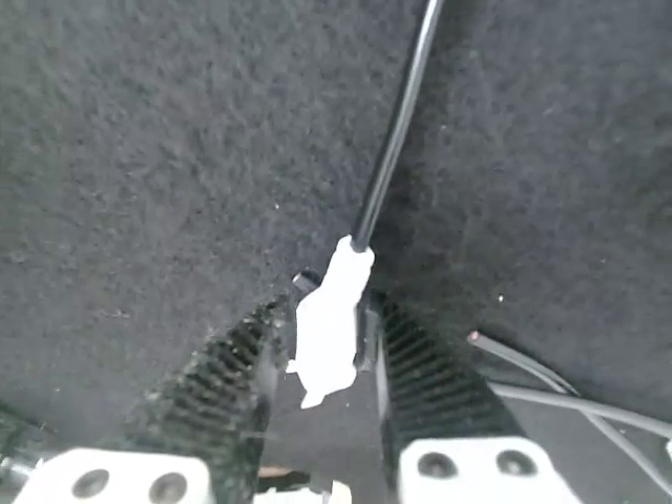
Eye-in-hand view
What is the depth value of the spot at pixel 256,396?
~97 mm

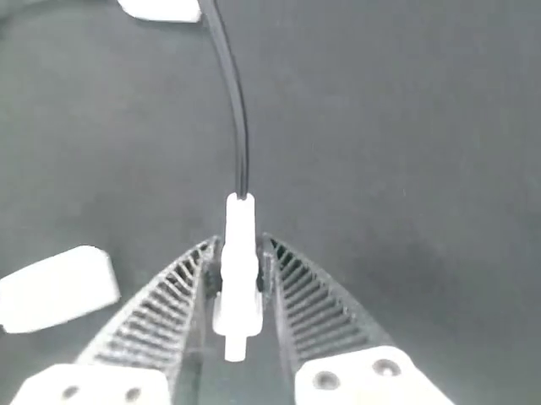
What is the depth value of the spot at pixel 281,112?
~229 mm

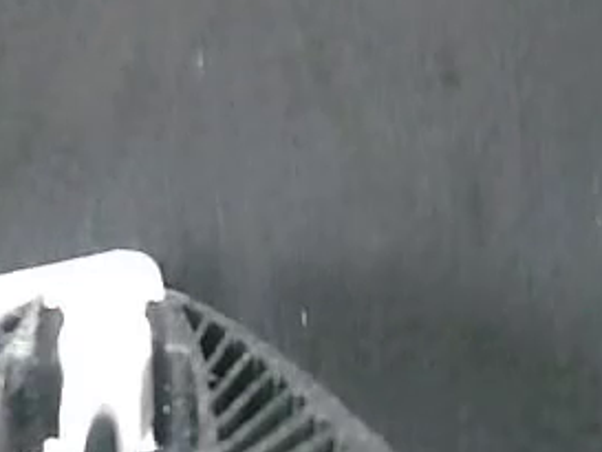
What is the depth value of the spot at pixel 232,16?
~171 mm

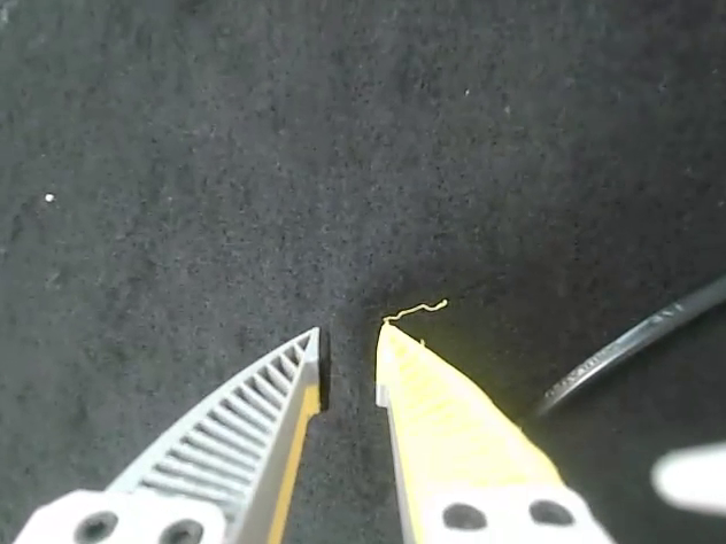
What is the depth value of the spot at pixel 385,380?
~109 mm

